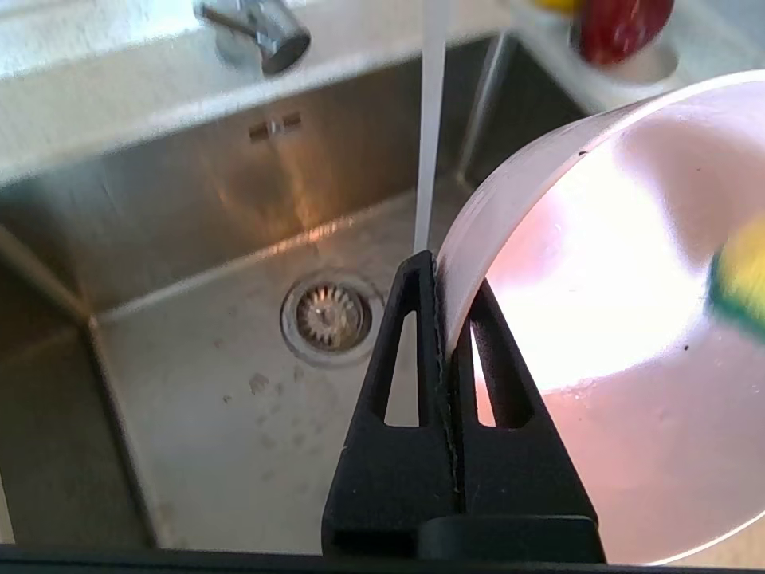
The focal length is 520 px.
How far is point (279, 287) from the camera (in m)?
0.577
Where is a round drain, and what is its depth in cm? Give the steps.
Pixel: (331, 313)
Opposite edges: (315, 365), (343, 270)
Apparent span = sqrt((343 - 315)^2 + (365 - 270)^2) = 99 px
Actual span: about 11.4 cm
Depth = focal length * actual span / apparent span = 520 * 11.4 / 99 = 59.9 cm
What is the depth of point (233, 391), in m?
0.523
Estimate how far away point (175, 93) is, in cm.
41.0
